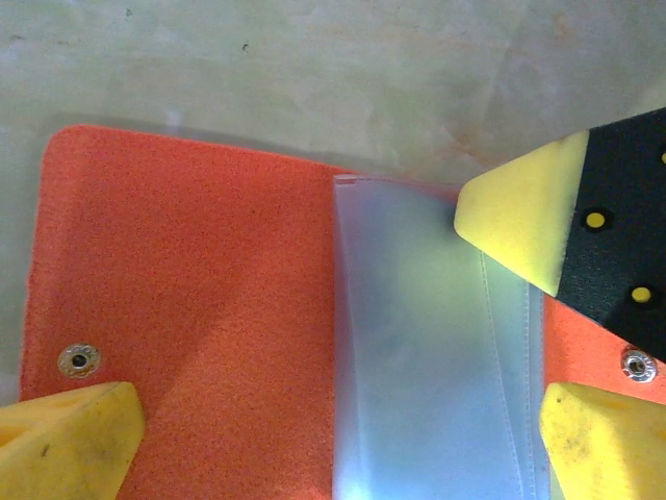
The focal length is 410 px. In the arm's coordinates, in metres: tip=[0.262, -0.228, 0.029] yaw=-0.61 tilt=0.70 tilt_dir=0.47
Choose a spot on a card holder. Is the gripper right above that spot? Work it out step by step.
Card holder: at (198, 313)
Spot straight below the gripper: (316, 365)
Offset right in the picture: about -0.031 m
Offset up in the picture: about 0.014 m
Picture right, in the arm's axes = (cos(yaw), sin(yaw)) = (cos(-0.61), sin(-0.61)) = (0.820, -0.573)
Picture up, in the arm's axes = (-sin(yaw), cos(yaw)) = (0.573, 0.820)
Move = offset right * picture right + offset up * picture up = -0.031 * (0.820, -0.573) + 0.014 * (0.573, 0.820) = (-0.017, 0.029) m
Target = tip + move = (0.262, -0.228) + (-0.017, 0.029) = (0.245, -0.199) m
Distance to move = sqrt((-0.017)^2 + 0.029^2) = 0.034 m
Lined up (within 0.02 m)? 0.034 >= 0.02, so no
